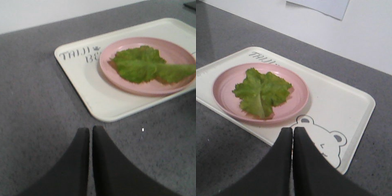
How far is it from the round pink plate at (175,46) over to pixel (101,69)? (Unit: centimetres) 17.8 cm
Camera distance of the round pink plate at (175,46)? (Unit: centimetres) 46.3 cm
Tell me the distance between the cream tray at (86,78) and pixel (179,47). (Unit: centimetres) 22.2 cm
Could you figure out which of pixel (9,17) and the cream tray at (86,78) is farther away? pixel (9,17)
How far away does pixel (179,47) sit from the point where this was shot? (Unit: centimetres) 45.6 cm
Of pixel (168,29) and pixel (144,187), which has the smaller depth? pixel (144,187)
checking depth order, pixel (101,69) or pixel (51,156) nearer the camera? pixel (51,156)
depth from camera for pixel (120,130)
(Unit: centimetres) 32.9 cm
